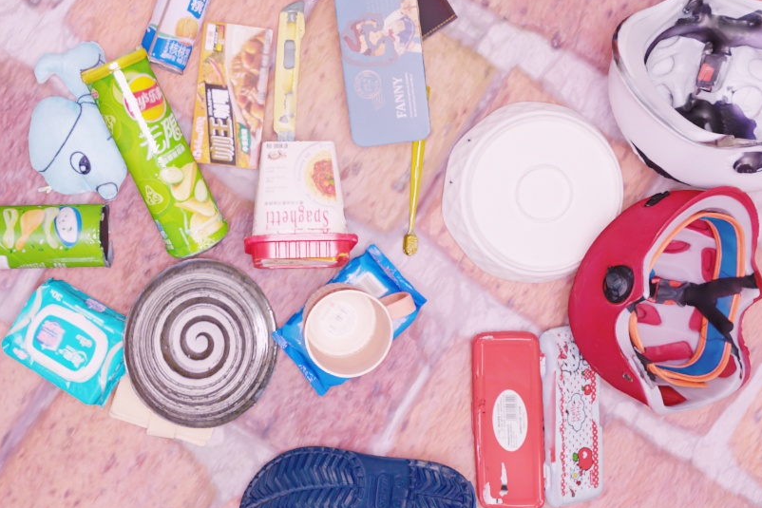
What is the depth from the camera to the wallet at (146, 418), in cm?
95.4
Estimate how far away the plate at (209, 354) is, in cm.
93.0
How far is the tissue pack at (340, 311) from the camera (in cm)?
94.9
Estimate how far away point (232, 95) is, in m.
0.934
